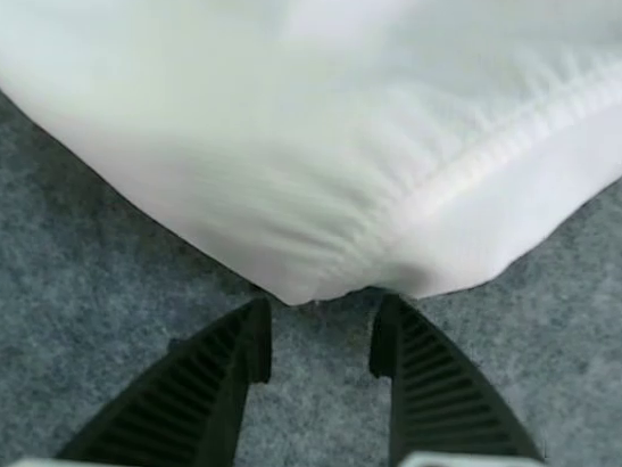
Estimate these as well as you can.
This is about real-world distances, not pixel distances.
line length the point at (266,334) to the point at (572,378) = 82 millimeters
closer one (the point at (477,444), the point at (572,378)) = the point at (477,444)
camera depth of the point at (266,334) = 124 millimeters
deeper object, the point at (273,350) vs the point at (446,466) = the point at (273,350)
